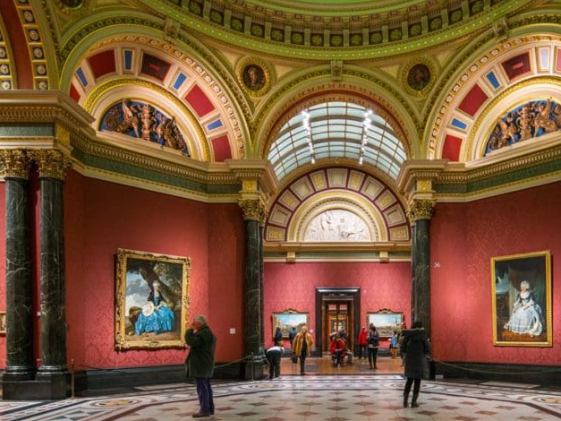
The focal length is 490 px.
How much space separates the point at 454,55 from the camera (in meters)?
15.5

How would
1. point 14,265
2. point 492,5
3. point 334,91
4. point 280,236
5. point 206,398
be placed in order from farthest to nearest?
point 280,236
point 334,91
point 492,5
point 14,265
point 206,398

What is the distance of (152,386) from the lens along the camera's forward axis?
1376 cm

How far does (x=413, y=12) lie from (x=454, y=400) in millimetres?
11703

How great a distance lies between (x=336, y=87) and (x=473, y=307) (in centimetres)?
867

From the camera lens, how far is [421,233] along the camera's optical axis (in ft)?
51.9

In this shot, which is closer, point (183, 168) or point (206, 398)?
point (206, 398)

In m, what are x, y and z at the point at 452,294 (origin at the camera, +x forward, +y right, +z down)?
(15.49, 5.65, 2.75)

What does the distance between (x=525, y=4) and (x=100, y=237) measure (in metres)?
13.3

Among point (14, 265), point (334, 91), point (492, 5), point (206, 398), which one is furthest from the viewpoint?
point (334, 91)

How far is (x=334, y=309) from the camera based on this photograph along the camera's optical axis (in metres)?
28.3

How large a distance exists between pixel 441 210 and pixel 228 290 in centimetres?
747

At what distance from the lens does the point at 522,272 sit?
13843 millimetres

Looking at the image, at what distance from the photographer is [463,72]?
600 inches

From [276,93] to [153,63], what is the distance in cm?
390

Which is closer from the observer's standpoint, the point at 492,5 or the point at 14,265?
the point at 14,265

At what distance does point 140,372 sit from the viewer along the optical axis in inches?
551

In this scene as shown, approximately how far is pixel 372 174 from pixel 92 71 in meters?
18.7

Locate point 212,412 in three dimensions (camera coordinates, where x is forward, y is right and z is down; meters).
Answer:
(9.20, -1.25, 3.80)

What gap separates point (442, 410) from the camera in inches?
365

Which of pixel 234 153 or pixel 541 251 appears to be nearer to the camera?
pixel 541 251

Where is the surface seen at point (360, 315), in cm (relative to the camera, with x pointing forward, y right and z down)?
(2774, 464, 608)

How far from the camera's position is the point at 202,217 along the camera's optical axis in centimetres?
1637
